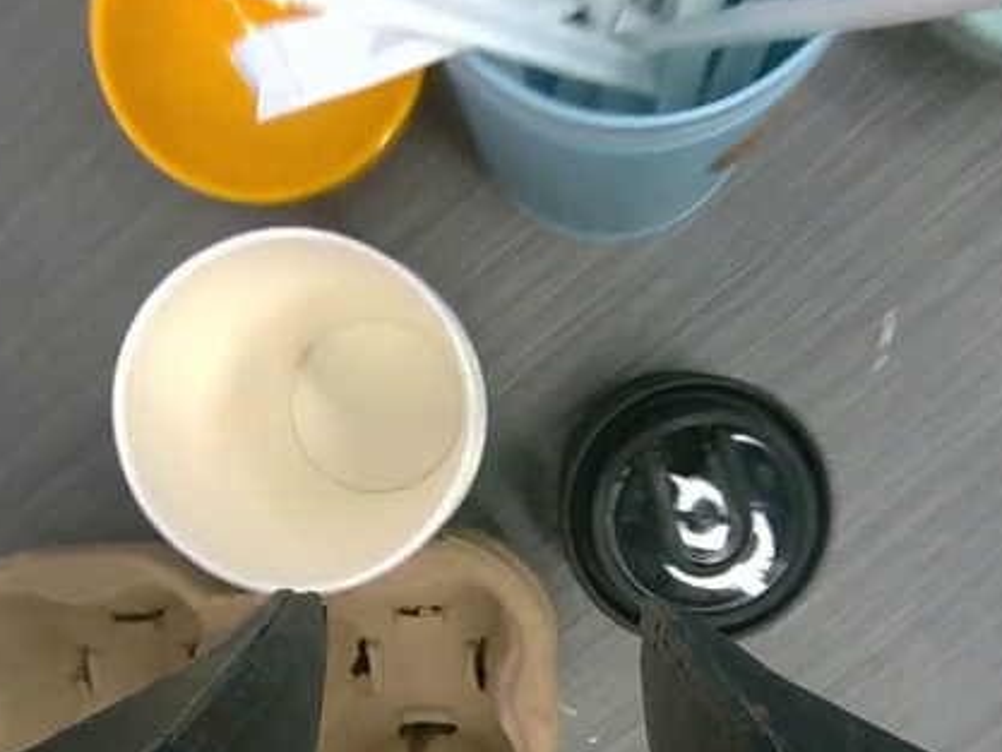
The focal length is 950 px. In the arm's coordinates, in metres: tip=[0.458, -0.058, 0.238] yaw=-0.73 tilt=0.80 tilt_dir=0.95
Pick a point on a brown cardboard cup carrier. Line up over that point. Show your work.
Brown cardboard cup carrier: at (428, 695)
Spot straight below the gripper: (548, 496)
Gap right in the picture ≈ -0.042 m
Gap up in the picture ≈ -0.072 m
Picture right, in the arm's axes = (cos(yaw), sin(yaw)) = (cos(-0.73), sin(-0.73)) = (0.745, -0.667)
Picture up, in the arm's axes = (-sin(yaw), cos(yaw)) = (0.667, 0.745)
Move = gap right × picture right + gap up × picture up = -0.042 × (0.745, -0.667) + (-0.072) × (0.667, 0.745) = (-0.079, -0.026) m
Goal = tip + move = (0.458, -0.058) + (-0.079, -0.026) = (0.379, -0.084) m
Length of the move = √((-0.079)² + (-0.026)²) = 0.083 m
Already lined up (within 0.02 m)? 0.083 ≥ 0.02, so no
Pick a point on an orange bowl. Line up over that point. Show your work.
Orange bowl: at (174, 63)
Spot straight below the gripper: (548, 496)
Gap right in the picture ≈ -0.129 m
Gap up in the picture ≈ 0.153 m
Picture right, in the arm's axes = (cos(yaw), sin(yaw)) = (cos(-0.73), sin(-0.73)) = (0.745, -0.667)
Picture up, in the arm's axes = (-sin(yaw), cos(yaw)) = (0.667, 0.745)
Move = gap right × picture right + gap up × picture up = -0.129 × (0.745, -0.667) + 0.153 × (0.667, 0.745) = (0.006, 0.200) m
Goal = tip + move = (0.458, -0.058) + (0.006, 0.200) = (0.464, 0.142) m
Length of the move = √(0.006² + 0.200²) = 0.200 m
Already lined up (within 0.02 m)? 0.200 ≥ 0.02, so no
